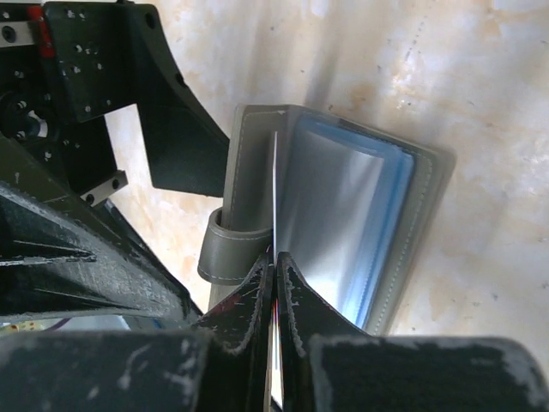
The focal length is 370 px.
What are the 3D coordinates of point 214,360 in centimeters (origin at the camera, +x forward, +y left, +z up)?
(3.8, 0.6, -1.6)

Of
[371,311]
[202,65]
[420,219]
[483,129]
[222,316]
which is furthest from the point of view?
[202,65]

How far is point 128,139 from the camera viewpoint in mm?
386

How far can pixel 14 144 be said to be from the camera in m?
0.119

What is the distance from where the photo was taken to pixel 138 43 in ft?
0.620

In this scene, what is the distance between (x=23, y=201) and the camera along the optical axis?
0.113 m

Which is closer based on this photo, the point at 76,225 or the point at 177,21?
the point at 76,225

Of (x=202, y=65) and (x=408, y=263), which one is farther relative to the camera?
(x=202, y=65)

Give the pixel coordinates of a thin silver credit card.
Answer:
(280, 191)

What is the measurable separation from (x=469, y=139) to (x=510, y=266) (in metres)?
0.051

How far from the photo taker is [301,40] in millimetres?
199

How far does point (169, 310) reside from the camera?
12.8 centimetres

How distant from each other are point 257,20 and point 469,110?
0.457ft

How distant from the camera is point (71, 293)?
5.38 inches

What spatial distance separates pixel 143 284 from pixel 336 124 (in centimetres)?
11.7

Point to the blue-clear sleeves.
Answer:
(343,215)

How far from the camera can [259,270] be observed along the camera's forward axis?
11.9 cm

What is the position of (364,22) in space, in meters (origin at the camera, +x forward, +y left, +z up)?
(0.170, -0.042, 0.085)

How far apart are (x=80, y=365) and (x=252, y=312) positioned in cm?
5.7
